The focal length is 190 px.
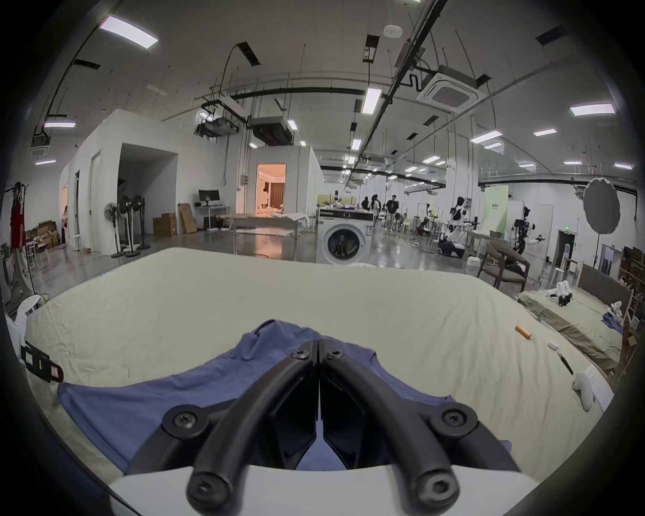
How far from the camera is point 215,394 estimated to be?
0.23 metres

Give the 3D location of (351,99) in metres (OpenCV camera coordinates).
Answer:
(1.108, -6.089, 5.594)

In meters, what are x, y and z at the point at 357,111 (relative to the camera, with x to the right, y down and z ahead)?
(1.480, -6.143, 6.378)

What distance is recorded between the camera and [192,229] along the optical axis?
185.28 inches

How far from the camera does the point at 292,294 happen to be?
63.1cm

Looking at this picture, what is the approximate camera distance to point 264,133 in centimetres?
508.1

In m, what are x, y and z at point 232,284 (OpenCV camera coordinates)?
(-0.336, 0.095, 0.657)

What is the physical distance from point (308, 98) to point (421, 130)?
5196 millimetres

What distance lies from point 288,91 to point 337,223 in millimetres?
3995

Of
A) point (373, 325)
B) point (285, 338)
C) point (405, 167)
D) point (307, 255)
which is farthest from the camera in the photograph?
point (405, 167)

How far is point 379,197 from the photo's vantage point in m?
7.68

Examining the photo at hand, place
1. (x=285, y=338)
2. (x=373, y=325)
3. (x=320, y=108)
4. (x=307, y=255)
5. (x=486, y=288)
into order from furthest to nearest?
(x=320, y=108) > (x=307, y=255) > (x=486, y=288) > (x=373, y=325) > (x=285, y=338)

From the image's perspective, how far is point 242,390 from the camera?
256 mm

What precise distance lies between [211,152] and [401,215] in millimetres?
7826

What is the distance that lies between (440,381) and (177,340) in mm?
576

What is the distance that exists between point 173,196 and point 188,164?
108.9 centimetres

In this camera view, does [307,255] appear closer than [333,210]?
No

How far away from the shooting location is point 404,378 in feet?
1.00

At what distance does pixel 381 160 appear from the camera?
7468mm

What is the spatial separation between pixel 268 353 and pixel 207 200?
239.47 inches

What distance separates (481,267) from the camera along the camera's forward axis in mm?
1813

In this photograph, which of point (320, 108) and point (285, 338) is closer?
point (285, 338)
